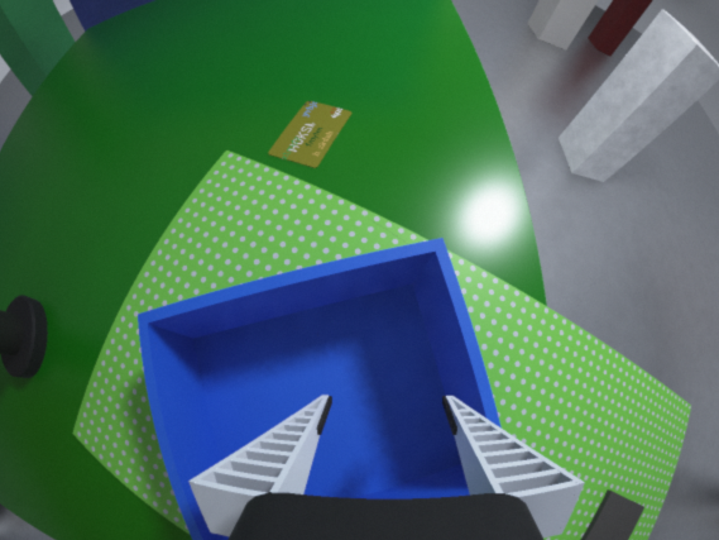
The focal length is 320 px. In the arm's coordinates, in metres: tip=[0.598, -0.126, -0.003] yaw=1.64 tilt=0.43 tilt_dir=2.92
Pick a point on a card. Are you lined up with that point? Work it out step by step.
Card: pixel (310, 134)
Going straight down, the gripper lands at: (376, 394)
Error right in the picture ≈ -0.069 m
Error up in the picture ≈ 0.240 m
Picture right, in the arm's axes = (cos(yaw), sin(yaw)) = (cos(1.64), sin(1.64)) = (-0.069, 0.998)
Picture up, in the arm's axes = (-sin(yaw), cos(yaw)) = (-0.998, -0.069)
Move = error right · picture right + error up · picture up = -0.069 · (-0.069, 0.998) + 0.240 · (-0.998, -0.069) = (-0.235, -0.085) m
Goal = tip + move = (0.598, -0.126) + (-0.235, -0.085) = (0.363, -0.211) m
Length of the move = √((-0.235)² + (-0.085)²) = 0.250 m
Lined up (within 0.02 m)? 0.250 ≥ 0.02, so no
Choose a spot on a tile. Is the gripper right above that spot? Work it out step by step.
Tile: pixel (608, 531)
Going straight down, the gripper lands at: (376, 394)
Error right in the picture ≈ 0.245 m
Error up in the picture ≈ -0.169 m
Picture right, in the arm's axes = (cos(yaw), sin(yaw)) = (cos(1.64), sin(1.64)) = (-0.069, 0.998)
Picture up, in the arm's axes = (-sin(yaw), cos(yaw)) = (-0.998, -0.069)
Move = error right · picture right + error up · picture up = 0.245 · (-0.069, 0.998) + (-0.169) · (-0.998, -0.069) = (0.152, 0.256) m
Goal = tip + move = (0.598, -0.126) + (0.152, 0.256) = (0.750, 0.130) m
Length of the move = √(0.152² + 0.256²) = 0.298 m
Lined up (within 0.02 m)? 0.298 ≥ 0.02, so no
